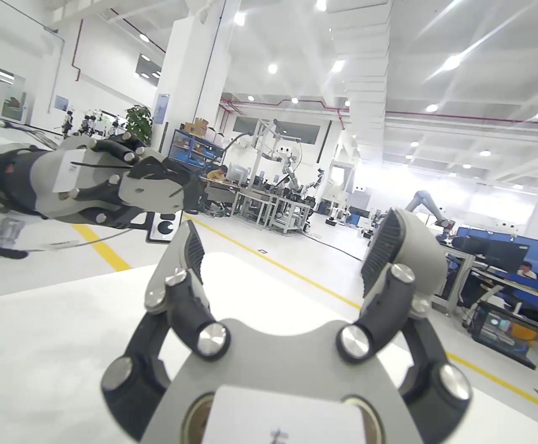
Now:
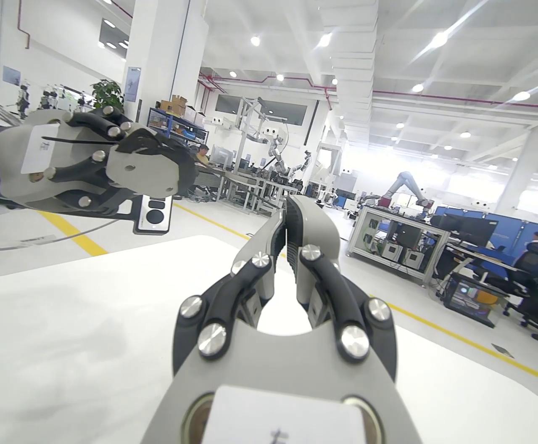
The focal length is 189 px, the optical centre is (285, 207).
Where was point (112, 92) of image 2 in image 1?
[143, 116]
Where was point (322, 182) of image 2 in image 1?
[335, 199]
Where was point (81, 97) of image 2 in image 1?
[116, 120]
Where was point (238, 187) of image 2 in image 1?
[251, 203]
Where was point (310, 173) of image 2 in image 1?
[322, 190]
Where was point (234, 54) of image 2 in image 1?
[253, 81]
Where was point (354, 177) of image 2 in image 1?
[368, 195]
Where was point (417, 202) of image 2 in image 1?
[436, 223]
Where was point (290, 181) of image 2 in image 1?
[302, 197]
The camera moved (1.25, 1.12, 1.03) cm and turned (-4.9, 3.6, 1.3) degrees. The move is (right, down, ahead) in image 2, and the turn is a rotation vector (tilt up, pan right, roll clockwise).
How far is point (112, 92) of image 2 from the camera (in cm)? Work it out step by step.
Same point in image 1: (143, 116)
Lens distortion: small
Corrected for the turn = (143, 116) rotated by (4.9, -3.6, -1.3) degrees = (113, 93)
Disparity in x = 113 - 112 = 1 px, too small to triangulate
Depth by eye ≈ 400.8 cm
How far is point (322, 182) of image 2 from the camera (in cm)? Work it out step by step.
Same point in image 1: (335, 199)
Lens distortion: small
Corrected for the turn = (335, 199) rotated by (4.9, -3.6, -1.3) degrees = (322, 182)
Disparity in x = 322 - 322 = 0 px, too small to triangulate
Depth by eye ≈ 664.4 cm
